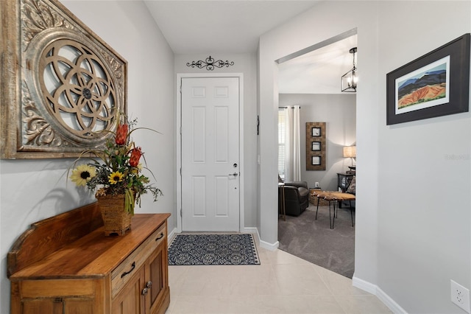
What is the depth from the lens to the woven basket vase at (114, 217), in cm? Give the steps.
Edges: (120, 194), (120, 236)
Real span across the line of sight ~ 23.4 cm
Apparent span = 236 - 194 = 42 px
Focal length ~ 210 px
Distance from the camera = focal length * real span / apparent span = 210 * 23.4 / 42 = 117.0 cm
